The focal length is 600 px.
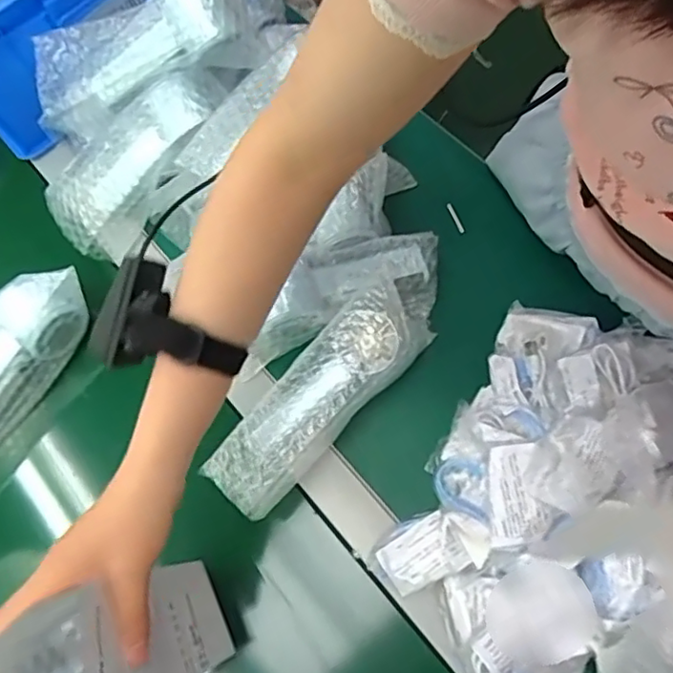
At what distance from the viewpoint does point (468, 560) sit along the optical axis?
46.4 centimetres

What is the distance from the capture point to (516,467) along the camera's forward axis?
17.93 inches

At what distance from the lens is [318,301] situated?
514 mm

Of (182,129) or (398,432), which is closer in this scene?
(182,129)

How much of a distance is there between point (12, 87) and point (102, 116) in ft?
0.299

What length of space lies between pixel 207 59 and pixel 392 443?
39.3 cm

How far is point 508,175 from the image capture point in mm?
514

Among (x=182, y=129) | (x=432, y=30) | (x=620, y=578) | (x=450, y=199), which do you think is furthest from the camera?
(x=450, y=199)

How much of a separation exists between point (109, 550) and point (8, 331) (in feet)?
0.881

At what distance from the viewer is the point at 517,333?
1.681 ft

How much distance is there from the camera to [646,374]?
1.563 feet

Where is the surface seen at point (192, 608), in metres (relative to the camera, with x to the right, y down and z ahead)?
(-0.099, 0.187, 0.425)

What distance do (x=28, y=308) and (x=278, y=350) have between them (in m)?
0.222

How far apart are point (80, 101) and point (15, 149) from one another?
0.145 metres

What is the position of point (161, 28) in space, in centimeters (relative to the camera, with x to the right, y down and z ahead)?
(-14.7, -26.2, 49.1)

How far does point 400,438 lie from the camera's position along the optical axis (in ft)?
1.924

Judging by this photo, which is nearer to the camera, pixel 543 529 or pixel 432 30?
pixel 432 30

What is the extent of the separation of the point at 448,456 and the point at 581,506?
106 mm

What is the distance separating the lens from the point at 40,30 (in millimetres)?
527

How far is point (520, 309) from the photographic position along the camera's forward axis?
526 mm

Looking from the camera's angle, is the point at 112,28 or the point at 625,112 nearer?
the point at 625,112

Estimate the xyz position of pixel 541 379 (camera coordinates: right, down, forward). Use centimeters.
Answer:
(16.4, 3.3, 47.9)

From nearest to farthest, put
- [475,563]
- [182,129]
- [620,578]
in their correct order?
[620,578], [475,563], [182,129]
